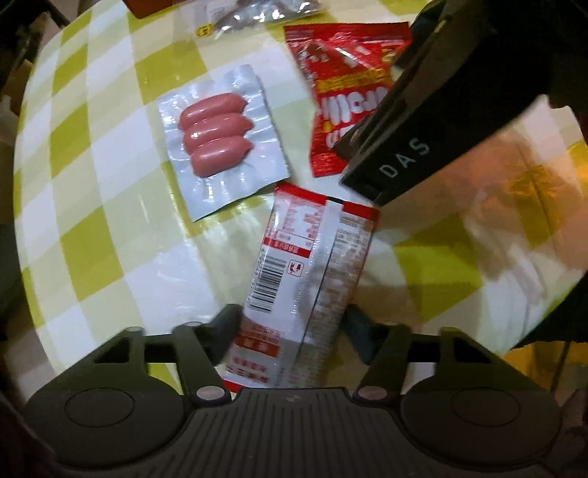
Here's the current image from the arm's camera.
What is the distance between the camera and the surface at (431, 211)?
I'd estimate 6.7 inches.
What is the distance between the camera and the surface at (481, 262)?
I'd estimate 6.5 inches.
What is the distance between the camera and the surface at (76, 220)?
I'd estimate 7.0 inches.
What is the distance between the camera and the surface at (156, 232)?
I'd estimate 6.8 inches.
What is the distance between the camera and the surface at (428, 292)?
I'd estimate 6.6 inches.
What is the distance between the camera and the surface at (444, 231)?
I'd estimate 6.6 inches.
